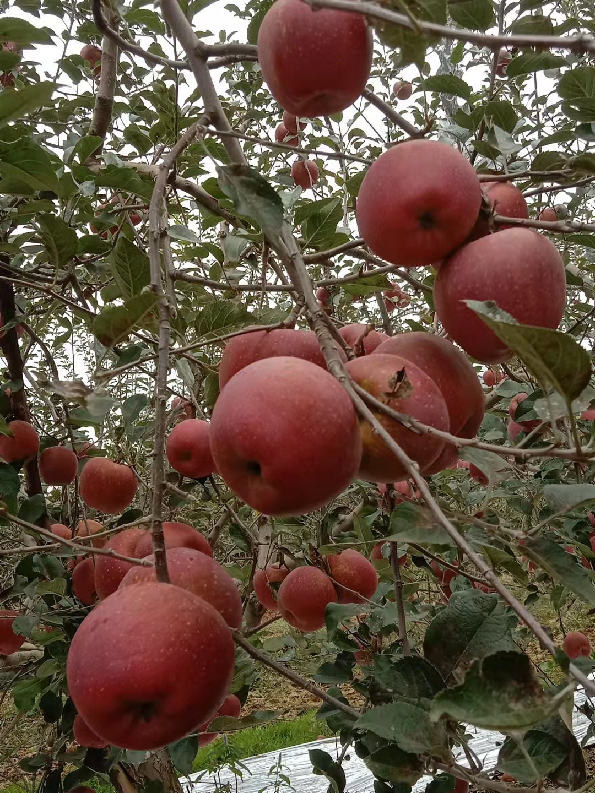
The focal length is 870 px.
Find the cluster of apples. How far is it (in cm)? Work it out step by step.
Position in the image: (314, 588)
Edge pixels: (259, 599), (376, 576)
Apparent span = √((376 − 259)² + (599 − 576)²) = 119 px
Real span ≈ 14.7 cm
Distance = focal length × real span ÷ apparent span = 870 × 14.7 ÷ 119 = 107.5 cm
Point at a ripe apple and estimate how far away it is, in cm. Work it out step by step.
Position in the image: (150, 666)
Edge pixels: (86, 722), (214, 609)
Apparent span = √((214 − 86)² + (722 − 609)²) = 171 px
Real span ≈ 9.8 cm
Distance = focal length × real span ÷ apparent span = 870 × 9.8 ÷ 171 = 49.9 cm
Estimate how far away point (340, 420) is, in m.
0.493
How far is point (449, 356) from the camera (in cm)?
62.4
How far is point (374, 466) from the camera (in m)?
0.559
